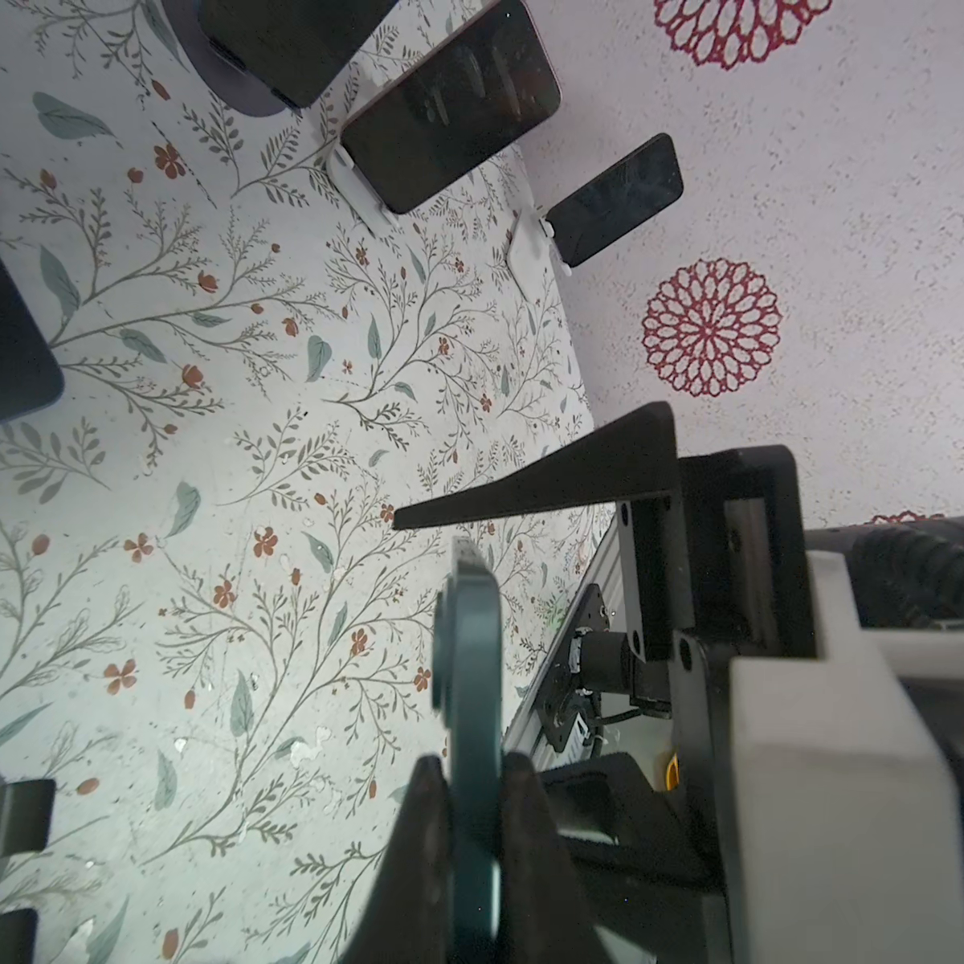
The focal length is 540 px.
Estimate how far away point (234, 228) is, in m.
0.321
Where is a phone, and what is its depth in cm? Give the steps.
Location: (462, 105)
Endpoints: (360, 170), (541, 45)
Apparent size = √((541 - 360)² + (170 - 45)²) = 220 px
Real size ≈ 14.4 cm
Distance = focal length × real size / apparent size = 540 × 14.4 / 220 = 35.3 cm
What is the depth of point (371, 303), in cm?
41.2
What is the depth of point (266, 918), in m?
0.291
